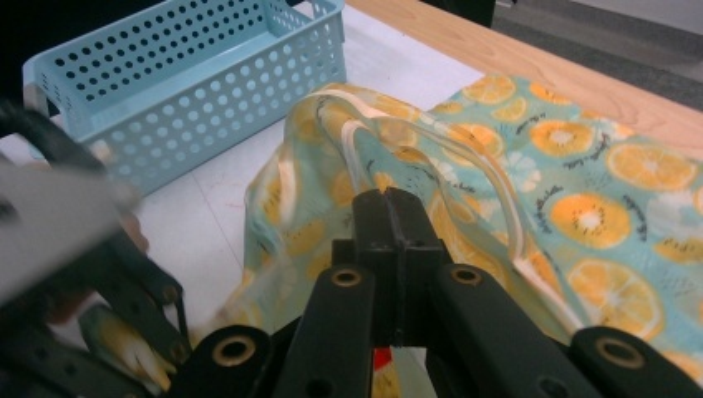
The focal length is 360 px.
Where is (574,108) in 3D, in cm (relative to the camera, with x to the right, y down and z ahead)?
(19.7, -7.9, 31.5)

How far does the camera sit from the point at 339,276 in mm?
73

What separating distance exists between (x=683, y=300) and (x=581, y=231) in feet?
0.21

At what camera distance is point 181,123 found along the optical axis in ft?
1.04

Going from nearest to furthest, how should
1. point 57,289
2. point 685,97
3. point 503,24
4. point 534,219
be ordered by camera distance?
point 57,289 → point 534,219 → point 685,97 → point 503,24

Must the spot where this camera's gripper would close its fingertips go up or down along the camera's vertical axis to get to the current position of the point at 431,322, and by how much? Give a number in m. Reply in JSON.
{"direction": "down", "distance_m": 0.020}

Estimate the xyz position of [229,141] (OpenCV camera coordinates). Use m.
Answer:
(-0.121, -0.057, 0.360)

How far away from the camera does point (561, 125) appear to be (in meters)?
0.31

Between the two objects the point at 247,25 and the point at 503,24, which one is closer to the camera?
the point at 247,25

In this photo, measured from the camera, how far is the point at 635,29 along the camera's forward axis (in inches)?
52.79

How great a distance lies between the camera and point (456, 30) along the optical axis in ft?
1.54

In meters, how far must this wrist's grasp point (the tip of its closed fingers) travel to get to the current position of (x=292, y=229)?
0.08

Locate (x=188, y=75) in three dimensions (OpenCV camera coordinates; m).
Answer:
(-0.216, -0.163, 0.476)

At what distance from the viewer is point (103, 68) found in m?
0.43

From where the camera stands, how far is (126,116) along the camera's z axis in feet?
0.94

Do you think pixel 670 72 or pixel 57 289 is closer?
pixel 57 289

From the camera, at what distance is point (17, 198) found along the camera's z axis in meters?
0.12

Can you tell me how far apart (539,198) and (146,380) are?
0.868ft

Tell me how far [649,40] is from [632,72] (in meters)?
0.19

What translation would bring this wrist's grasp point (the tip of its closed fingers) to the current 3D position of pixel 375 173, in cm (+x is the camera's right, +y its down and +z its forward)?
(0.1, -1.7, 3.3)

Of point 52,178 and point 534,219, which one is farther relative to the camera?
point 534,219

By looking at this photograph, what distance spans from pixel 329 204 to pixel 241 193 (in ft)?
0.60

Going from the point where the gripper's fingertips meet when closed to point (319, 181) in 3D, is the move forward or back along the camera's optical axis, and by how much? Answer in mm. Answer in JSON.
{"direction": "forward", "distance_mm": 59}

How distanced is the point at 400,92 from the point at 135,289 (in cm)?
31.2

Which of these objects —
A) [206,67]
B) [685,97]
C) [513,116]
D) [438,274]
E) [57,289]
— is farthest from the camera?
[685,97]

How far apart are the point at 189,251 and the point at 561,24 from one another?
1.77m

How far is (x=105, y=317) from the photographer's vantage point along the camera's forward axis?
13.9 cm
